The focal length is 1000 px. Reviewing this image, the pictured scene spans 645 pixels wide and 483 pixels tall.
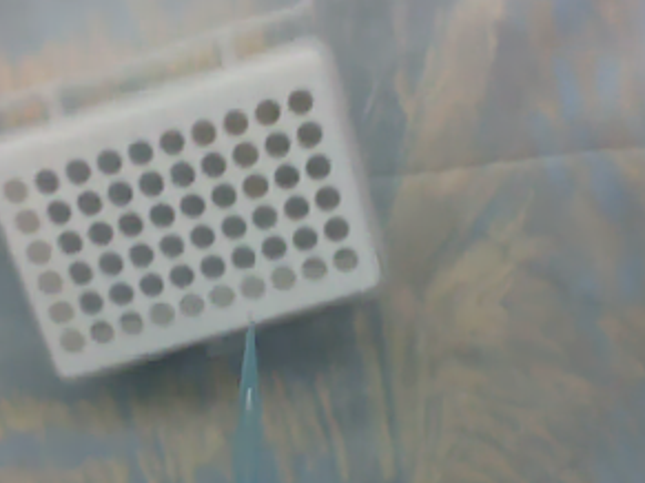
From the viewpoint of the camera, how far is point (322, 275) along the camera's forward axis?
0.324 meters

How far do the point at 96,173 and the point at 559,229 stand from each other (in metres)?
0.175

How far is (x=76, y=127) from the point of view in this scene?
12.25 inches

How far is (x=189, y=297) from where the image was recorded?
324 millimetres

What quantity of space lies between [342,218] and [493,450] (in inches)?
5.39

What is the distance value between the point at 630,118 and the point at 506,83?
0.154 feet

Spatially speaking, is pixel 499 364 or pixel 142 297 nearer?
pixel 142 297

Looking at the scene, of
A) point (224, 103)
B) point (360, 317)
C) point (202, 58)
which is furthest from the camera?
point (360, 317)

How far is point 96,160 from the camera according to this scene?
31.2 cm

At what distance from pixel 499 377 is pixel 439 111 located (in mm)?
107

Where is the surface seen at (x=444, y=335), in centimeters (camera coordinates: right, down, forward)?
(4.7, 3.7, 39.0)

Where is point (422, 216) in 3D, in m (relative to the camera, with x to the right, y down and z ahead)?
(0.037, -0.009, 0.378)

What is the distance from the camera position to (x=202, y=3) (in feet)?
1.168

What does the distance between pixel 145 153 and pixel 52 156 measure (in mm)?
29

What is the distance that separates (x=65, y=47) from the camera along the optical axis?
35.7 centimetres

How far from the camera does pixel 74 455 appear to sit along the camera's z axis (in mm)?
394

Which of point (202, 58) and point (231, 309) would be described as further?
point (202, 58)

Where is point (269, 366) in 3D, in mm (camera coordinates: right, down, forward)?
(-21, 49, 389)

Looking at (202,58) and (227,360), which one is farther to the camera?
(227,360)

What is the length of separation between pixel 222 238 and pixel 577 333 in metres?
0.153

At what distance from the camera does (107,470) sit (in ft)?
1.301

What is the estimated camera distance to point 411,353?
1.283 ft

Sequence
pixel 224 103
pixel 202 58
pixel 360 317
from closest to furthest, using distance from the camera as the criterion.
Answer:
pixel 224 103 < pixel 202 58 < pixel 360 317
